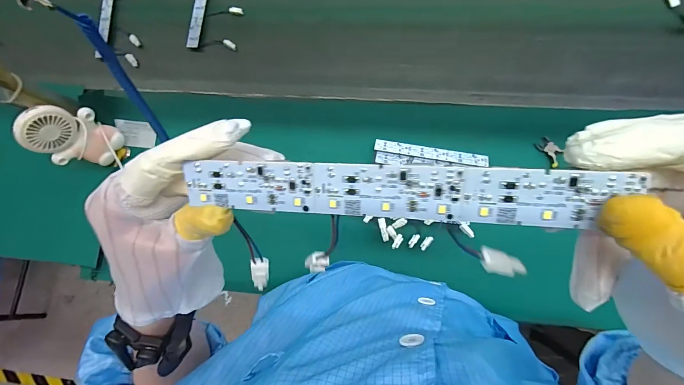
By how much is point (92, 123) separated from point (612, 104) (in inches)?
35.26

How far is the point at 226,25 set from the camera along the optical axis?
25.77 inches

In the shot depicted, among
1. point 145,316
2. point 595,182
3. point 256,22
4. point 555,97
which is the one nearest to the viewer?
point 595,182

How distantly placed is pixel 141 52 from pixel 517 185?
0.778 meters

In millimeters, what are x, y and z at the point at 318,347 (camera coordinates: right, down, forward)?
(-18, 118, 253)

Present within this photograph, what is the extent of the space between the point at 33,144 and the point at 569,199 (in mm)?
715

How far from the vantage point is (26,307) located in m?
1.486

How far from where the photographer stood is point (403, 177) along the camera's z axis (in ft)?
0.462

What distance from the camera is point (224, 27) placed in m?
0.654

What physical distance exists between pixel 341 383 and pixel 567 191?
166 millimetres

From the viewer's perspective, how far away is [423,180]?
140 mm

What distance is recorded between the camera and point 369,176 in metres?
0.144

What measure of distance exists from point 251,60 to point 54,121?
1.132 ft

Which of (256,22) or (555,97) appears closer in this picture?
(555,97)

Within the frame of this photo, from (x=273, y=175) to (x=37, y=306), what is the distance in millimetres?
2036

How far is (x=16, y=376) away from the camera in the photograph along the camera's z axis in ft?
5.216

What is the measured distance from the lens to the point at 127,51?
664 millimetres

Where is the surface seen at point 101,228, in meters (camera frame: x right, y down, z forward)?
(-0.124, 0.018, 0.169)

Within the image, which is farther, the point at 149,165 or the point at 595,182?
the point at 149,165

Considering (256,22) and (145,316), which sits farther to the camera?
(256,22)

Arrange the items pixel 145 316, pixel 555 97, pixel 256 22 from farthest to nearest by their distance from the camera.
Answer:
1. pixel 256 22
2. pixel 555 97
3. pixel 145 316

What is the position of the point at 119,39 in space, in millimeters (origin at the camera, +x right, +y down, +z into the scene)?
(-452, -311, 667)

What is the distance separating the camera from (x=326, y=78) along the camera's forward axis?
0.638 m
